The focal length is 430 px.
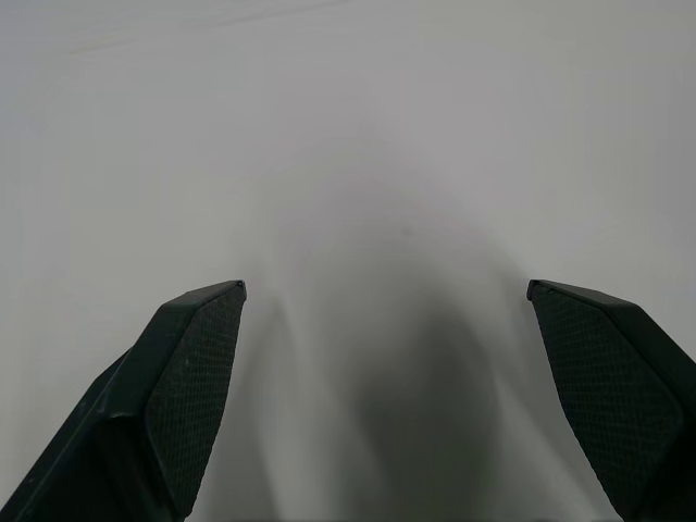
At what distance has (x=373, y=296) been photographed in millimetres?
121

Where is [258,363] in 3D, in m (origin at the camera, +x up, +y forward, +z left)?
(-0.026, 0.111, 0.022)

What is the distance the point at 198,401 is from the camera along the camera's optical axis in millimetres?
72

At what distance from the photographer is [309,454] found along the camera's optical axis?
0.319 ft

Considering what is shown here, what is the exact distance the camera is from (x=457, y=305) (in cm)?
11.7

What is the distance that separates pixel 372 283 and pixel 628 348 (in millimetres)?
68

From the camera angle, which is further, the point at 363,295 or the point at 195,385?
the point at 363,295

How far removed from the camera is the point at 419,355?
0.359 ft

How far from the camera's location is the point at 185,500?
6.7 centimetres

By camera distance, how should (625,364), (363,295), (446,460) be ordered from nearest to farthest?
(625,364)
(446,460)
(363,295)

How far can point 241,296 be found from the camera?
0.10 meters

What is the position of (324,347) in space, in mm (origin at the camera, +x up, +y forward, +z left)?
(-22, 113, 5)

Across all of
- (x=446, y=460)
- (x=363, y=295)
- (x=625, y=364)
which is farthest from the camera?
(x=363, y=295)

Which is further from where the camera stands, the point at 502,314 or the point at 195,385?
the point at 502,314

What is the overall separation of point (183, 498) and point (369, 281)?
7.3 cm

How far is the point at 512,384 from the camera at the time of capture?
0.10 meters

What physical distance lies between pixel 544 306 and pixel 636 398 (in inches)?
1.29

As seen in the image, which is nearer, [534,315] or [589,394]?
[589,394]

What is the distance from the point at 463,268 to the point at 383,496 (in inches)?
2.48

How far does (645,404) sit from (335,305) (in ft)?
0.25

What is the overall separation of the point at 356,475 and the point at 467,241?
0.07 metres

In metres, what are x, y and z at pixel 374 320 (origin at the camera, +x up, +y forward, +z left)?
(-0.015, 0.116, -0.008)

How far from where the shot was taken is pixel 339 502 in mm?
90
